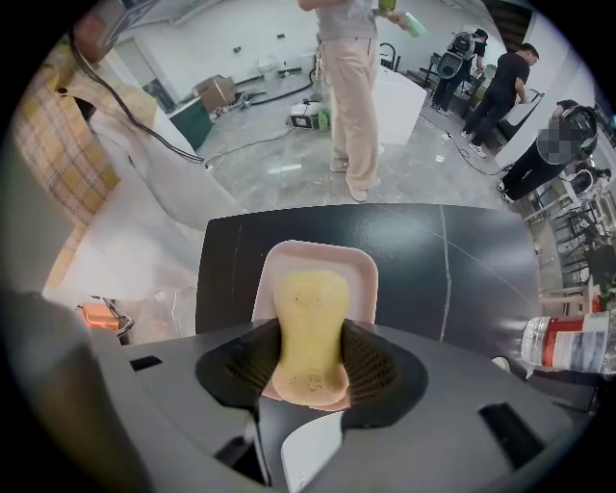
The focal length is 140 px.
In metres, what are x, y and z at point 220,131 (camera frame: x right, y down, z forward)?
(-1.312, -1.724, 1.594)

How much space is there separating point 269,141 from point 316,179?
2.666 feet

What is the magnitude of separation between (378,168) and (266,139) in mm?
1224

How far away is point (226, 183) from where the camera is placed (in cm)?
120.8

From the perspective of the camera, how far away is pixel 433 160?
1102 mm

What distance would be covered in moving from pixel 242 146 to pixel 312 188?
108.9 cm

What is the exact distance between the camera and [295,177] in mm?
1127

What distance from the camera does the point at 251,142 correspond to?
136.9 cm

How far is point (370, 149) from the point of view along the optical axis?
0.711 m

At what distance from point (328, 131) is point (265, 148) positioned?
691mm

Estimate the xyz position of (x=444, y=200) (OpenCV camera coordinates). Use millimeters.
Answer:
(1150, -418, 965)

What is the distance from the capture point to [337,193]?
1.045 meters

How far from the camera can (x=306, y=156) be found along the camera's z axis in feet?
3.926

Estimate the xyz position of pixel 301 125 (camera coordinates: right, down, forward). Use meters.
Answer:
(-0.096, -1.332, 1.299)

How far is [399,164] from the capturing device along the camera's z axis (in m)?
1.100

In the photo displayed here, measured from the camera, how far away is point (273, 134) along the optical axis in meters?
1.374

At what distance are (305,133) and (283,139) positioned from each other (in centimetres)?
24.3

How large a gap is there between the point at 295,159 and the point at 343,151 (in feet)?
1.638
